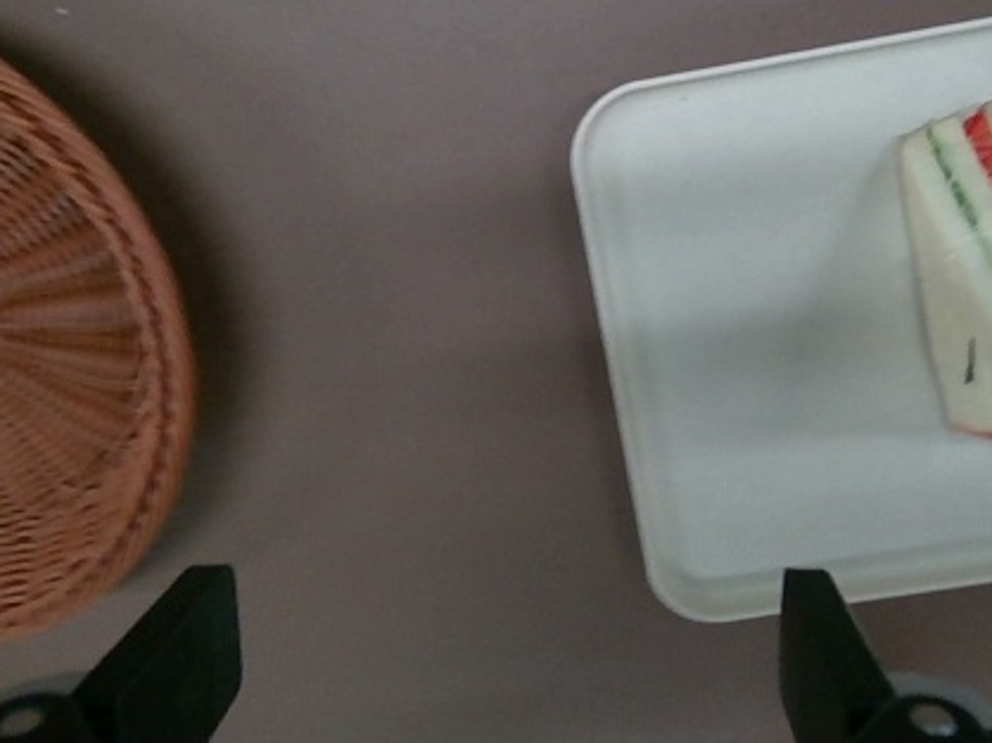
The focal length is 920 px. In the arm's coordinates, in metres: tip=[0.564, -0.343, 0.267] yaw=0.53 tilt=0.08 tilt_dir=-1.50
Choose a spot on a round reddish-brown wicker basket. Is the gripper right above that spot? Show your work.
Round reddish-brown wicker basket: at (5, 366)
Spot straight below the gripper: (576, 259)
Offset right in the image ≈ -0.265 m
Offset up in the image ≈ -0.045 m
Image right, in the arm's axes = (cos(yaw), sin(yaw)) = (cos(0.53), sin(0.53)) = (0.863, 0.506)
Image up, in the arm's axes = (-sin(yaw), cos(yaw)) = (-0.506, 0.863)
Move = offset right · image right + offset up · image up = -0.265 · (0.863, 0.506) + (-0.045) · (-0.506, 0.863) = (-0.206, -0.173) m
New position = tip + move = (0.564, -0.343) + (-0.206, -0.173) = (0.358, -0.516) m
Length of the move = √((-0.206)² + (-0.173)²) = 0.269 m
Lined up (within 0.02 m)? 0.269 ≥ 0.02, so no
